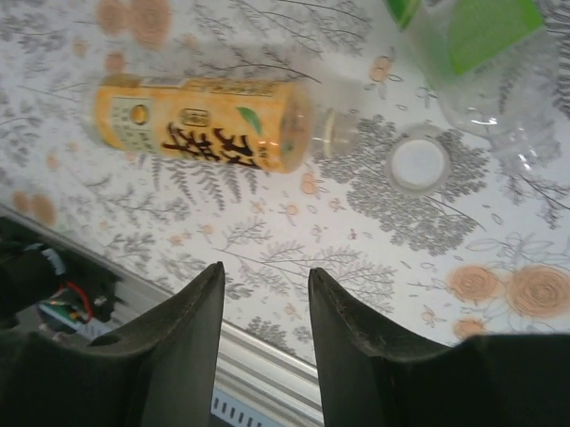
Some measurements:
Question: Would you need to subtract from the whitish cap at [418, 163]'s x-coordinate to reach the centre's x?
A: no
B: yes
Answer: B

Question: Pick the item nearer the photo's left edge: the amber bottle at [203, 123] or the whitish cap at [418, 163]?
A: the whitish cap
B: the amber bottle
Answer: B

